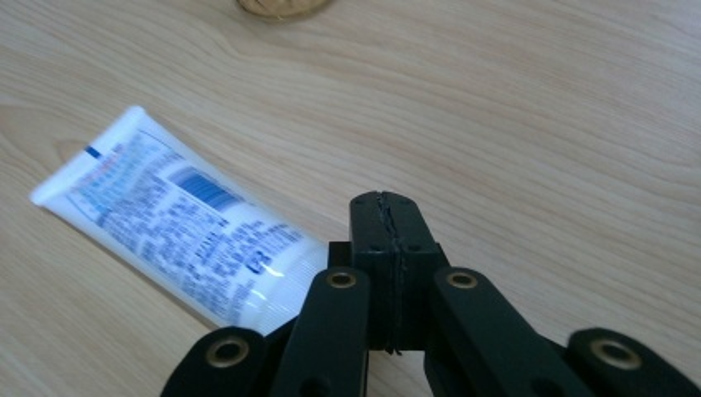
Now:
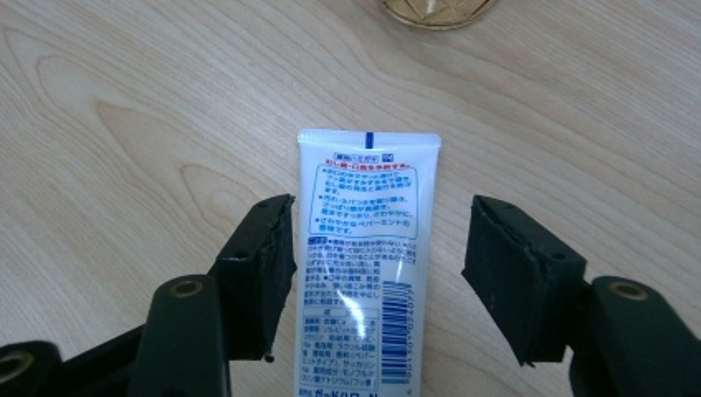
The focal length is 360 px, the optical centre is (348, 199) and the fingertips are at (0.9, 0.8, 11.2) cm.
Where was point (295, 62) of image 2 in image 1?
[169, 57]
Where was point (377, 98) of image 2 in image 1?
[237, 72]
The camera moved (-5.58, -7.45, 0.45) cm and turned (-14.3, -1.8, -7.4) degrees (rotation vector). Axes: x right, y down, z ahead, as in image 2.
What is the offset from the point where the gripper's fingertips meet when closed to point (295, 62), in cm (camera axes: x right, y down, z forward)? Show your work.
Match in image 1: (169, 57)
Lens distortion: small
Without the rotation = (169, 57) rotated by (14.3, 1.8, 7.4) degrees = (185, -83)
Parallax in y = -83 - 62 = -145 px
Pixels from centre = -83 - 199 = -282 px
Depth = (focal length * move down - pixels from centre * move ahead) / parallax = (360 * (-7.45) - (-282) * 0.45) / (-145) = (-2682 - (-126.9)) / (-145) = -2555.1 / (-145) = 17.6 cm
Right of the camera = (x - centre x) * depth / focal length = (295 - 348) * 17.6 / 360 = -2.6 cm
Down from the camera = (y - centre y) * depth / focal length = (62 - 199) * 17.6 / 360 = -6.7 cm
Offset = (right, down, depth) - fingertips = (-2.6, -6.7, 17.6) - (0.9, 0.8, 11.2) = (-3.5, -7.5, 6.4) cm
Is that point where the fingertips would close? no
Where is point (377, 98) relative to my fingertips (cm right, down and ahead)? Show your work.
Match in image 1: (237, 72)
Lens distortion: small
Without the rotation = (237, 72) rotated by (14.3, 1.8, 7.4) degrees = (261, -55)
Parallax in y = -55 - 98 = -153 px
Pixels from centre = -55 - 199 = -254 px
Depth = (focal length * move down - pixels from centre * move ahead) / parallax = (360 * (-7.45) - (-254) * 0.45) / (-153) = (-2682 - (-114.3)) / (-153) = -2567.7 / (-153) = 16.8 cm
Right of the camera = (x - centre x) * depth / focal length = (377 - 348) * 16.8 / 360 = 1.4 cm
Down from the camera = (y - centre y) * depth / focal length = (98 - 199) * 16.8 / 360 = -4.7 cm
Offset = (right, down, depth) - fingertips = (1.4, -4.7, 16.8) - (0.9, 0.8, 11.2) = (0.5, -5.5, 5.6) cm
Is that point where the fingertips would close? no
